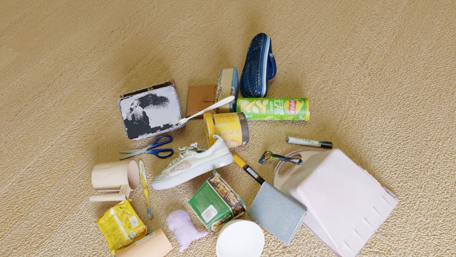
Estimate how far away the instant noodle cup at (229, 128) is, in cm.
94.3
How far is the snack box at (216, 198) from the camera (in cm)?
80.9
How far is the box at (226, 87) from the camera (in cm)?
104.0
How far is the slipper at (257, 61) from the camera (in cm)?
109.1
